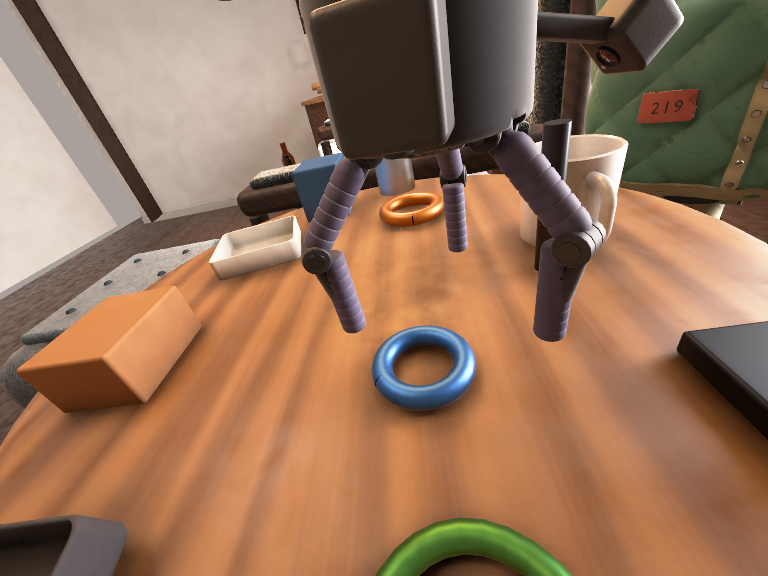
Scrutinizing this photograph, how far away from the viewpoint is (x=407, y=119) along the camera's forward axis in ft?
0.283

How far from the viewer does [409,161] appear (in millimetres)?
575

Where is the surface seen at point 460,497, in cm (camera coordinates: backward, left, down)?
(-16.8, -3.9, 10.8)

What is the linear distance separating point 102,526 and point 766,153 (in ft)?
2.526

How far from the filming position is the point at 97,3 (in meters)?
3.110

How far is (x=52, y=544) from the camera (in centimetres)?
17.8

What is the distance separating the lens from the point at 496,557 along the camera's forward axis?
0.456 ft

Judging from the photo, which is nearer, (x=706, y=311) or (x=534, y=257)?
(x=706, y=311)

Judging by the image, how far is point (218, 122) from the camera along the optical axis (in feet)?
12.019

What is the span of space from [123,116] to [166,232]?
4.399 feet

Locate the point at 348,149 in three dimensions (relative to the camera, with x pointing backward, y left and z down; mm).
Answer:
(-95, 10, -40)

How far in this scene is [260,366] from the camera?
0.926 feet

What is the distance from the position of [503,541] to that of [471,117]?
168 mm

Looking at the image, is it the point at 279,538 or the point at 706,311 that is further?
the point at 706,311

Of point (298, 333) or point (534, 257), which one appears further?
point (534, 257)

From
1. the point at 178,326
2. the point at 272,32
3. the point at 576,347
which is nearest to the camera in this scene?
the point at 576,347

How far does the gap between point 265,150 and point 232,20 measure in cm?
118.5

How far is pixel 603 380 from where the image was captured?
8.14 inches

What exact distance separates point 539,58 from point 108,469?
1.095 meters

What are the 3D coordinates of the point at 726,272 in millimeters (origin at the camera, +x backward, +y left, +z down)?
(-264, -277, -13)

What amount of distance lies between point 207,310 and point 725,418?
1.450 feet

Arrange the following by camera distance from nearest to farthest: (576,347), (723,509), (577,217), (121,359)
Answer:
(577,217)
(723,509)
(576,347)
(121,359)

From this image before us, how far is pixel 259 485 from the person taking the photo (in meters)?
0.195
